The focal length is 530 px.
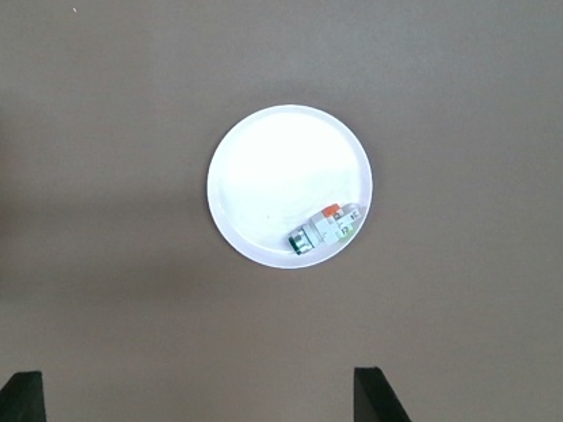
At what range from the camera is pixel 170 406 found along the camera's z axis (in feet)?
2.124

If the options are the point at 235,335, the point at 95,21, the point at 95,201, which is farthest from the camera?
the point at 235,335

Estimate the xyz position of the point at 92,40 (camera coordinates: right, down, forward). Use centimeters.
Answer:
(-21.1, -19.2, 56.4)

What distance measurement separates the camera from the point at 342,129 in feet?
1.928

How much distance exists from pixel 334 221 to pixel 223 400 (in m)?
0.264

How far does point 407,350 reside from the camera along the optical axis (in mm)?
653

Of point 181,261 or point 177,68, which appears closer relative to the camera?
point 177,68

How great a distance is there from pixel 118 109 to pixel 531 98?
46.5 cm

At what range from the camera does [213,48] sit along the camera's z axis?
0.575 meters

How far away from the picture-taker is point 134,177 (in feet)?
1.952

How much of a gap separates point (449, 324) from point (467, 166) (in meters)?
0.190

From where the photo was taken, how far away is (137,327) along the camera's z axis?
62.7 cm

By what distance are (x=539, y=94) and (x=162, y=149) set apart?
430 millimetres

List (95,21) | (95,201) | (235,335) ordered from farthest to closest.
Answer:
(235,335), (95,201), (95,21)

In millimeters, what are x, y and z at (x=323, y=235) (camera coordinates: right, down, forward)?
(46, 27, 593)

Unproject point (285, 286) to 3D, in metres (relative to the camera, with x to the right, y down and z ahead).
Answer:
(0.004, 0.089, 0.629)

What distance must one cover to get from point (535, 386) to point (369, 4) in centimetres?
49.5

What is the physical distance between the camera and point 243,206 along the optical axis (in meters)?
0.606

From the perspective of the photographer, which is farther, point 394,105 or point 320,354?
point 320,354

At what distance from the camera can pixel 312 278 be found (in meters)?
0.630

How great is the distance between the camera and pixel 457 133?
61.0cm

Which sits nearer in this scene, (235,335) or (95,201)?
(95,201)

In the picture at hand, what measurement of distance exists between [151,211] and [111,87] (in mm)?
148
